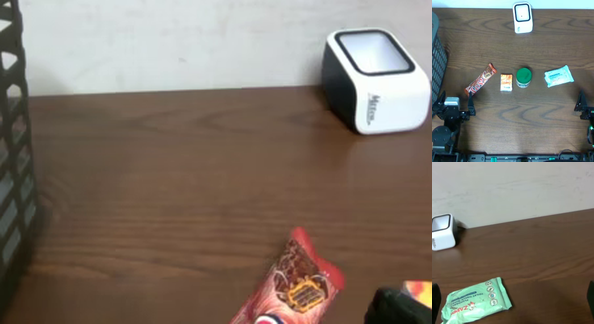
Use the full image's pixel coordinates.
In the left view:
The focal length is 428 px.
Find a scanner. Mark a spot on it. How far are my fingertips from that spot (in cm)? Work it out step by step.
Where the fingertips would meet: at (156, 309), depth ≈ 9.5 cm
Scanner: at (376, 79), depth ≈ 45.7 cm
Forward = object depth - fingertip depth = 45.7 - 9.5 = 36.2 cm
Right of the fingertips ≈ 23.3 cm
Down from the fingertips ≈ -11.8 cm
Total distance = √(forward² + right² + down²) = √(36.2² + 23.3² + (-11.8)²) = 44.6 cm
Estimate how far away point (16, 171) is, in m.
0.28
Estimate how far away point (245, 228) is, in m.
0.36
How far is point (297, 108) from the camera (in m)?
0.54
